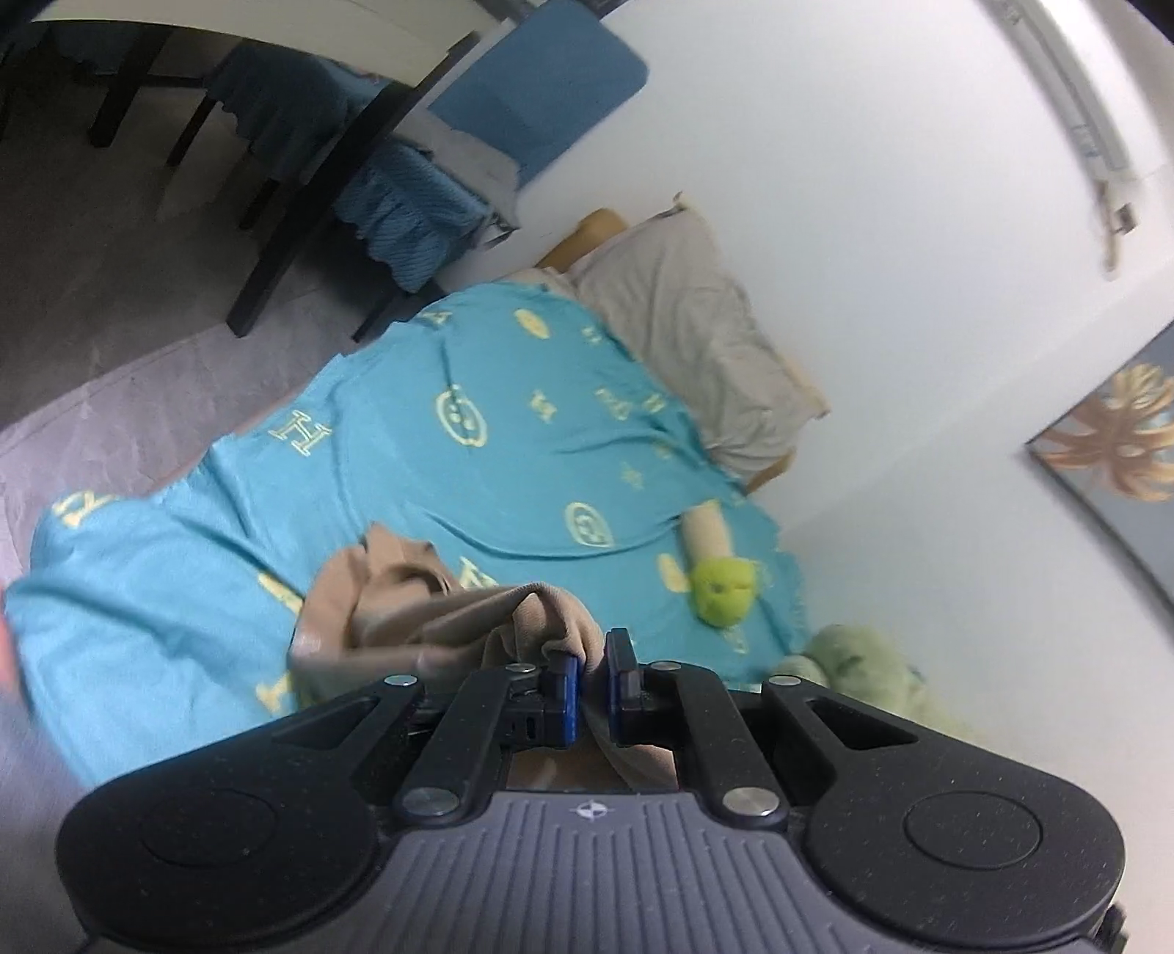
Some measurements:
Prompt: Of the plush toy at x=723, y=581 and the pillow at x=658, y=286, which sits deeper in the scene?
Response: pillow

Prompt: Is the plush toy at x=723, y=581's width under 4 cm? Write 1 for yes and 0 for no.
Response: 0

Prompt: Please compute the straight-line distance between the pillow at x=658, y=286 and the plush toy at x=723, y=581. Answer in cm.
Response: 71.2

